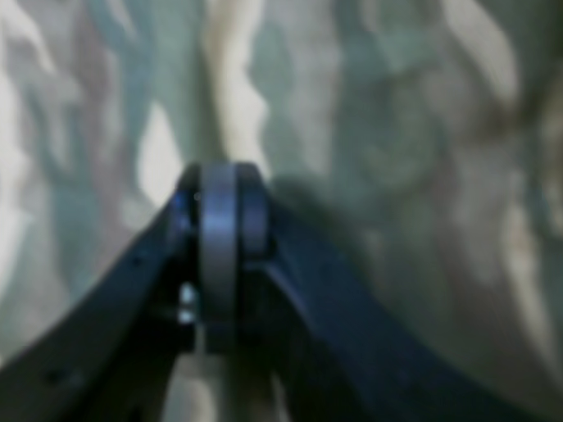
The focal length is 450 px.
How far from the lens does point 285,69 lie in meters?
0.113

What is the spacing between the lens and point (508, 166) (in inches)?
4.35

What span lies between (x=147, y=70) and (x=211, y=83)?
1.7cm

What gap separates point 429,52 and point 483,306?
0.060 metres

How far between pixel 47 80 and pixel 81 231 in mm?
42

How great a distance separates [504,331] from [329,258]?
0.051 meters

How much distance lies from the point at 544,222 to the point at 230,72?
81 millimetres

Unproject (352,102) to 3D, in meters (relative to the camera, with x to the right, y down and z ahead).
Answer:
(0.016, -0.026, 0.111)

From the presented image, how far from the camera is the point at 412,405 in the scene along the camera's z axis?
54 millimetres

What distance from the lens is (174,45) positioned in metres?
0.113

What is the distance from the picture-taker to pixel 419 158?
11.0cm

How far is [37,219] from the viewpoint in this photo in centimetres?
10.9

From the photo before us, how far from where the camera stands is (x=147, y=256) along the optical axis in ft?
0.262

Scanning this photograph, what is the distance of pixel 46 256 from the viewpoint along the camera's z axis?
4.27 inches

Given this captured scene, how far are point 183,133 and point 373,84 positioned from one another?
0.155 feet

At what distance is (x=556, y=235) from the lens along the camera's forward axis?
0.109 meters

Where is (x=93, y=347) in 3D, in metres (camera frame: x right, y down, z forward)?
(-0.026, 0.019, 0.059)

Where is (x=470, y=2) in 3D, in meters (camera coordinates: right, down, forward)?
(0.044, -0.049, 0.112)
